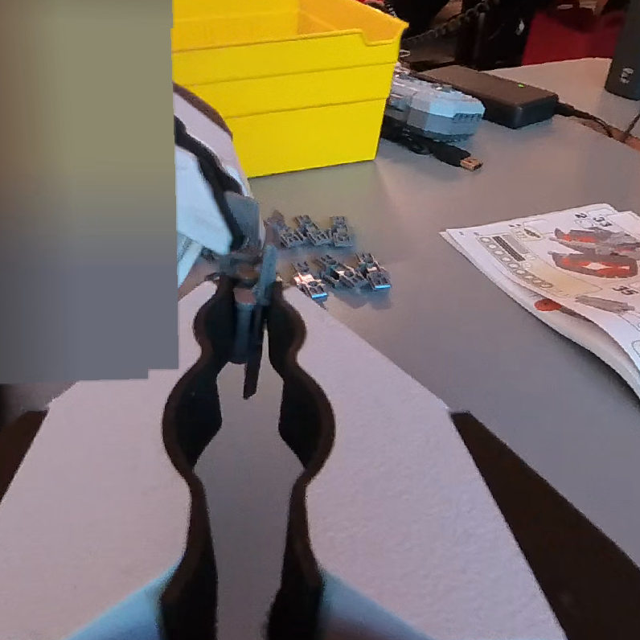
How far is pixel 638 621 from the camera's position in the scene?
0.07m

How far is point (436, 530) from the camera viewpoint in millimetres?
77

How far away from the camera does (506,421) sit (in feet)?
0.97

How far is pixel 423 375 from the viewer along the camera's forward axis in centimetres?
31.9

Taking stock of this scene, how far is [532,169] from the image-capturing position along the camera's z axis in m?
0.53

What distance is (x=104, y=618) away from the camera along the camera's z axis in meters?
0.06
